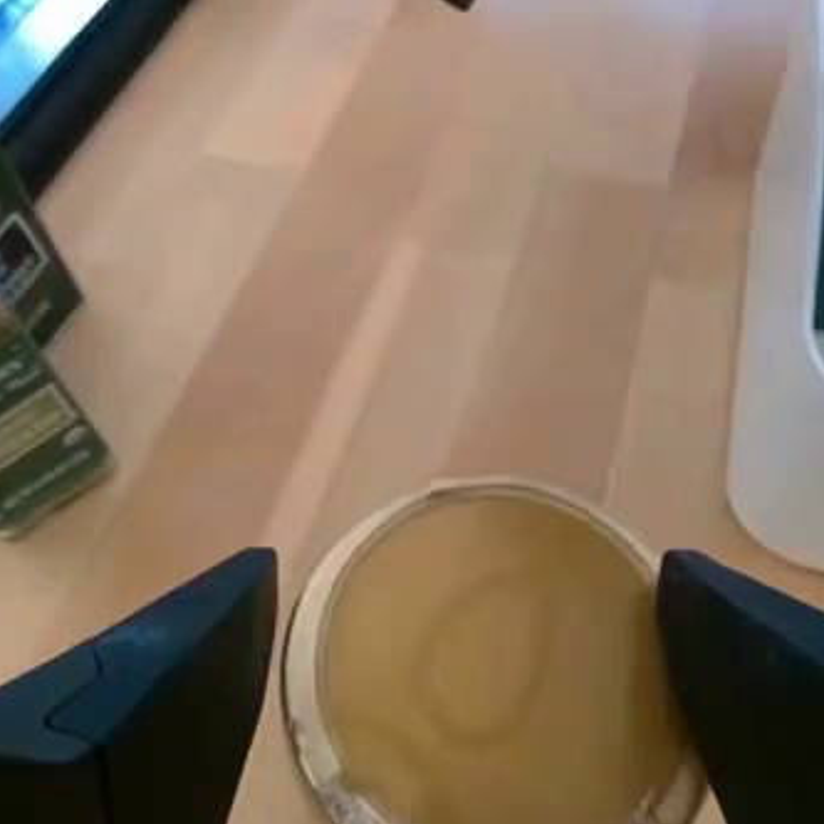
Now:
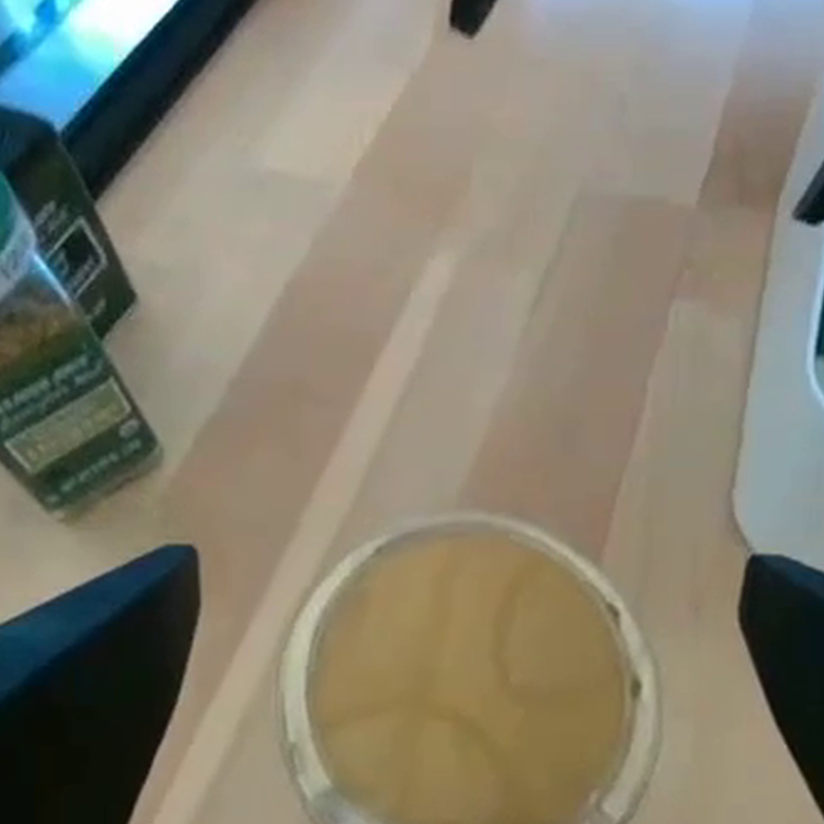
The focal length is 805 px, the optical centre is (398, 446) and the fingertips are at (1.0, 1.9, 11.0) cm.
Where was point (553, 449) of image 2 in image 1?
[533, 440]
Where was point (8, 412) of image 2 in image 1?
out of view
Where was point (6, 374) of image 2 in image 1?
out of view
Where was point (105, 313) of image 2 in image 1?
[48, 316]
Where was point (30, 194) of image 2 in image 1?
out of view
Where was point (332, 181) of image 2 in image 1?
[289, 168]
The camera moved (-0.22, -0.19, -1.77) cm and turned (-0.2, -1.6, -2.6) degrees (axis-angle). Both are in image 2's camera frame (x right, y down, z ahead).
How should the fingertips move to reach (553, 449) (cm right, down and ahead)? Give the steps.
Match in image 1: (533, 440)
Lens distortion: small
With the camera's turn undone = (533, 440) rotated by (0.2, 1.6, 2.6) degrees = (556, 444)
Parallax in y = 444 − 449 = -5 px, too small to triangulate
Estimated depth ≈ 26.9 cm
Right of the camera = (x − centre x) × depth / focal length = (553 − 398) × 26.9 / 805 = 5.2 cm
Down from the camera = (y − centre y) × depth / focal length = (449 − 446) × 26.9 / 805 = 0.1 cm
Offset = (right, down, depth) − fingertips = (5.2, 0.1, 26.9) − (1.0, 1.9, 11.0) = (4.2, -1.8, 15.9) cm
Would closing now pinch that exact spot? no
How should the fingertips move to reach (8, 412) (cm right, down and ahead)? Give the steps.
Match in image 1: out of view, so can't triangulate
Estimated depth ≈ 21.5 cm
Right of the camera = (x − centre x) × depth / focal length = (8 − 398) × 21.5 / 805 = -10.4 cm
Down from the camera = (y − centre y) × depth / focal length = (412 − 446) × 21.5 / 805 = -0.9 cm
Offset = (right, down, depth) − fingertips = (-10.4, -0.9, 21.5) − (1.0, 1.9, 11.0) = (-11.4, -2.8, 10.5) cm
Would closing now pinch that exact spot? no
